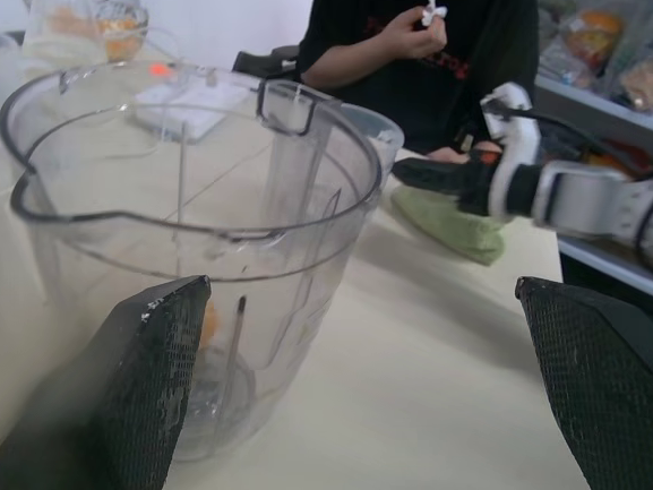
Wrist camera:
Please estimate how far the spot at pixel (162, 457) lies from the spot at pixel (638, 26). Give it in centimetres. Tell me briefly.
153.8 centimeters
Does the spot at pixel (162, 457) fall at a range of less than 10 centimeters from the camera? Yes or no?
Yes.
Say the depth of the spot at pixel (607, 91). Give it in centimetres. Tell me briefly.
Roughly 124.6 centimeters.
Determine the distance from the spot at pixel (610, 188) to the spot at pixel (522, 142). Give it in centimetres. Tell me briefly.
Roughly 7.6 centimeters in a straight line.
